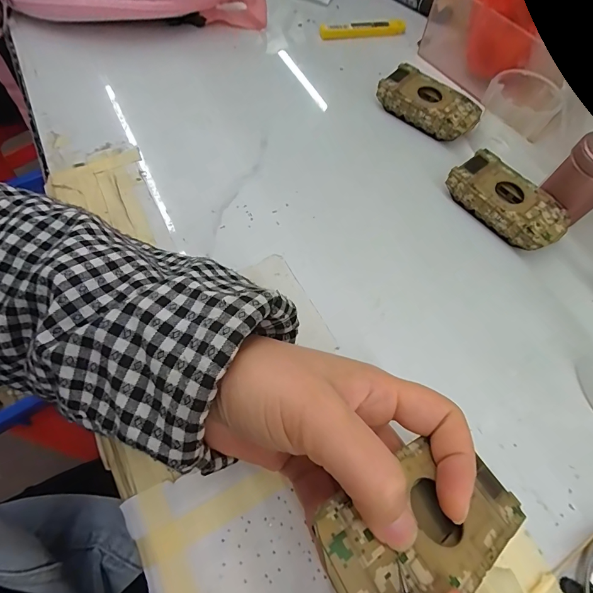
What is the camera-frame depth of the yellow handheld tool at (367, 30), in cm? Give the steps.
Edge pixels: (319, 33), (406, 26)
Physical span across the view ≈ 10.2 cm
Apparent span = √((406 - 319)² + (33 - 26)²) = 87 px
Focal length ≈ 360 px
Depth = focal length × physical span / apparent span = 360 × 10.2 / 87 = 42.2 cm
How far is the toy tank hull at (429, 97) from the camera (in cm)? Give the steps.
Edge pixels: (381, 79), (470, 130)
Physical span across the view ≈ 10.3 cm
Apparent span = √((470 - 381)² + (130 - 79)²) = 103 px
Depth = focal length × physical span / apparent span = 360 × 10.3 / 103 = 36.0 cm
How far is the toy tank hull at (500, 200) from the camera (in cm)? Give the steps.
Edge pixels: (456, 166), (556, 242)
Physical span across the view ≈ 10.7 cm
Apparent span = √((556 - 456)² + (242 - 166)²) = 126 px
Depth = focal length × physical span / apparent span = 360 × 10.7 / 126 = 30.6 cm
